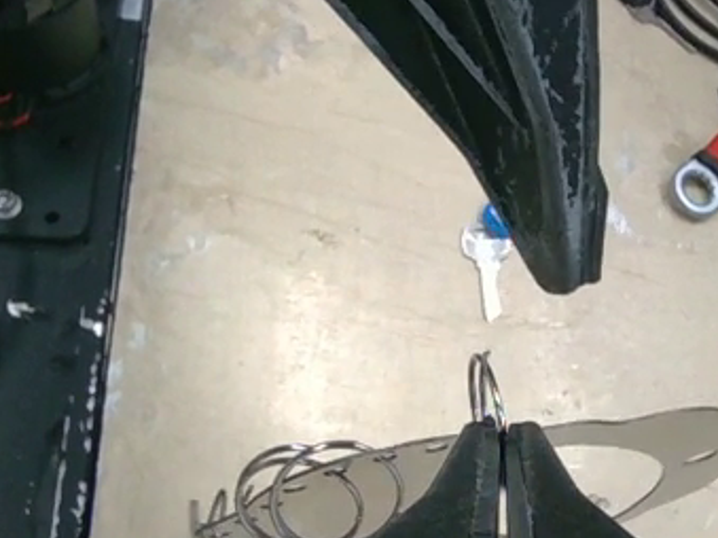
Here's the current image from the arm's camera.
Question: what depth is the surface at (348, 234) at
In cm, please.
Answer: That's 46.7 centimeters.

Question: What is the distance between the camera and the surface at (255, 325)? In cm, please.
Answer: I'd estimate 44.3 centimeters.

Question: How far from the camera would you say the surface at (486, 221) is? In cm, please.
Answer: Somewhere near 47.6 centimeters.

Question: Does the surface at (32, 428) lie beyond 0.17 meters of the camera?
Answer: Yep

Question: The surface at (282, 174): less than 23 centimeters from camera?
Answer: Nope

